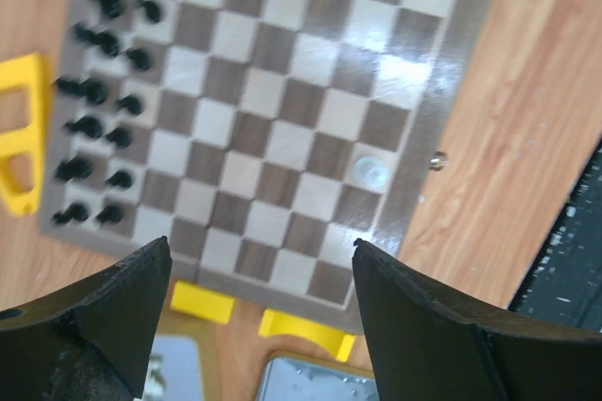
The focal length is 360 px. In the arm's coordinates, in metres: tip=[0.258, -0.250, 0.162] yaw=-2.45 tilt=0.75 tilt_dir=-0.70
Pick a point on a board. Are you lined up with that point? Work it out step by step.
Board: at (264, 166)
Where the gripper would land if lowered straight down: (289, 201)
Offset right in the picture: about -0.019 m
Offset up in the picture: about 0.026 m
Picture right, in the arm's axes = (cos(yaw), sin(yaw)) = (cos(-2.45), sin(-2.45)) = (-0.770, -0.638)
Picture up, in the arm's axes = (-sin(yaw), cos(yaw)) = (0.638, -0.770)
Move = offset right * picture right + offset up * picture up = -0.019 * (-0.770, -0.638) + 0.026 * (0.638, -0.770) = (0.031, -0.008) m
Target = tip + move = (0.258, -0.250) + (0.031, -0.008) = (0.289, -0.258) m
Distance to move = sqrt(0.031^2 + (-0.008)^2) = 0.032 m
Lined up (within 0.02 m)? 0.032 >= 0.02, so no
